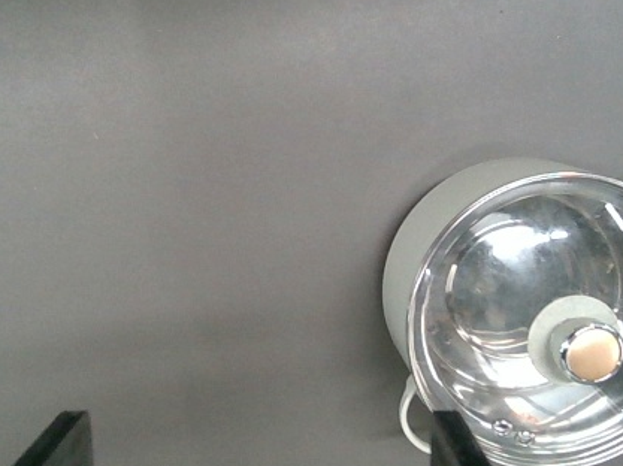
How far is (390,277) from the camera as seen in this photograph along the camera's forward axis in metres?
0.550

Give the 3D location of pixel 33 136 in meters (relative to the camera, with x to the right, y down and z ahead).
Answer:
(-0.273, -0.094, 0.553)

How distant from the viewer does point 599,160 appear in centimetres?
58.0

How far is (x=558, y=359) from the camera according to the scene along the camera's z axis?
1.360 ft

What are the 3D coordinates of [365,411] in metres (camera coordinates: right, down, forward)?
(0.056, 0.190, 0.619)

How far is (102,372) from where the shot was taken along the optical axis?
599 mm

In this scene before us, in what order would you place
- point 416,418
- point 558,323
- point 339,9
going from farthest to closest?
point 416,418 → point 339,9 → point 558,323

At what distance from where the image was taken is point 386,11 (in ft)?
1.790

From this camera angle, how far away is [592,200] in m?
0.510

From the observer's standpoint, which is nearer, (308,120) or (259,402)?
(308,120)

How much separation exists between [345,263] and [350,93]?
16.8cm

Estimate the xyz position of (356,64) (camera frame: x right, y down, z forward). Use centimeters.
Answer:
(4.2, -16.1, 55.4)

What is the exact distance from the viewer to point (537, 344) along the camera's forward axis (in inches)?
16.98

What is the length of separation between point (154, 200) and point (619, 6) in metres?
0.484

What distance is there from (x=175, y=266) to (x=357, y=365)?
0.705ft

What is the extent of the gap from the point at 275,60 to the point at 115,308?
11.69 inches

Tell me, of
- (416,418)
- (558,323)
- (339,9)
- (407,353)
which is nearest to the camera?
(558,323)

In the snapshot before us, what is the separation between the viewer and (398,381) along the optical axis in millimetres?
614

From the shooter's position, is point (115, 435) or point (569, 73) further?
point (115, 435)

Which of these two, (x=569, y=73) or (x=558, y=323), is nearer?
(x=558, y=323)

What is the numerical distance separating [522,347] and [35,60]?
0.538 m

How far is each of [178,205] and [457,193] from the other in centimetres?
26.7

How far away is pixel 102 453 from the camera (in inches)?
24.24
